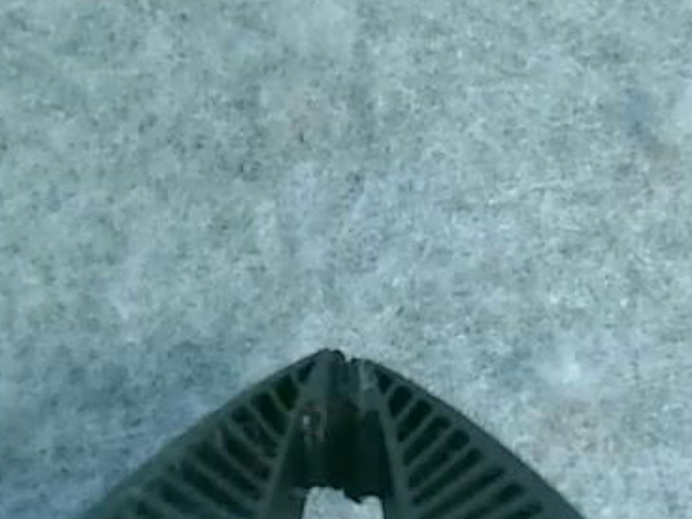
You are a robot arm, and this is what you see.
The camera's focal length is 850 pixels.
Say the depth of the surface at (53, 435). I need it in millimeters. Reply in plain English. The estimated depth of the surface at (53, 435) from the camera is 153 millimeters.
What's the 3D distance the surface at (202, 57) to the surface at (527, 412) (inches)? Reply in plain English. Going straight from the surface at (202, 57) to the surface at (527, 412) covers 3.7 inches.
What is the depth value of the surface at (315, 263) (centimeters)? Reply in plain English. The surface at (315, 263) lies at roughly 16.2 centimeters from the camera.
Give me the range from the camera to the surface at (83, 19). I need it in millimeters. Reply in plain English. In camera coordinates, the surface at (83, 19) has a depth of 176 millimeters.
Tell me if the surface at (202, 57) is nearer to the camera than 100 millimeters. no
